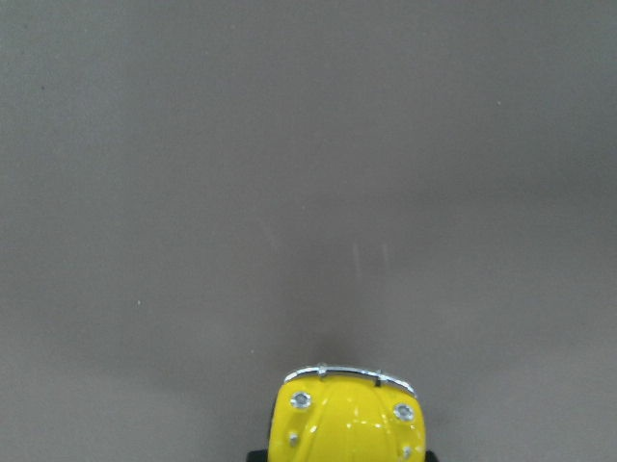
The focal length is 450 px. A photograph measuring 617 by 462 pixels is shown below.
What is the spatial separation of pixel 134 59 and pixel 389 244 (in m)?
0.131

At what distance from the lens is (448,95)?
19.4 cm

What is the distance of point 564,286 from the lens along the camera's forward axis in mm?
189

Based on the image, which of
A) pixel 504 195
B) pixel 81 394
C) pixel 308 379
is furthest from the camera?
pixel 504 195

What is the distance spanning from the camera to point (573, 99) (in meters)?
0.197

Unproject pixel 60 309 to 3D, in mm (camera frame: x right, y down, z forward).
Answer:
(-96, 30, 173)

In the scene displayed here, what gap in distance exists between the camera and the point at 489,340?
7.25 inches

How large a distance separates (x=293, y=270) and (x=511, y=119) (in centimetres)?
11.5

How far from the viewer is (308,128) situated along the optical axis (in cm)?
18.8

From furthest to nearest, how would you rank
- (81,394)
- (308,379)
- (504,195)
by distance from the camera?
1. (504,195)
2. (81,394)
3. (308,379)

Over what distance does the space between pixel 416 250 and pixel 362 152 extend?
1.85 inches

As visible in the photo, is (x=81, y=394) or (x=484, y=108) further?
(x=484, y=108)

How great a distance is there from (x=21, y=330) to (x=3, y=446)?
0.141ft

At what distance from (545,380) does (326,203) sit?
0.116 metres

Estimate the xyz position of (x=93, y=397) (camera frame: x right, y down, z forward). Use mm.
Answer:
(-82, 63, 171)

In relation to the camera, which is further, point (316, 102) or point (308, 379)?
point (316, 102)

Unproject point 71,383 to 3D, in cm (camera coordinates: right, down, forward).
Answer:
(-9.1, 5.8, 17.1)

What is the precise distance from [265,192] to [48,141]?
0.089m

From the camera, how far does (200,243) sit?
0.590ft

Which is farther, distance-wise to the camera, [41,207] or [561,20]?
[561,20]

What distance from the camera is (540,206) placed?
0.628 ft

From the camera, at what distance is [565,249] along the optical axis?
0.190 meters

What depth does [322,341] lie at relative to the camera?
0.179m
